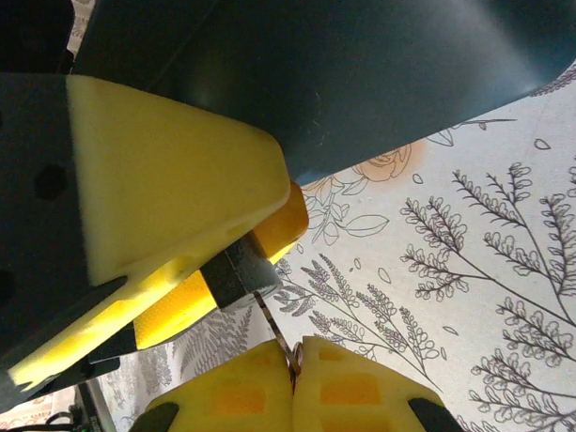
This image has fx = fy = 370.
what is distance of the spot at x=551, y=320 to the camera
95 mm
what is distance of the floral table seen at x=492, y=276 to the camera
107 mm
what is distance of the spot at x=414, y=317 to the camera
125 mm
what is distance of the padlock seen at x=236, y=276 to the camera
76 mm
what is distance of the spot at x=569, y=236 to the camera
93 mm
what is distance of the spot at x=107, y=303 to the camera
62 mm
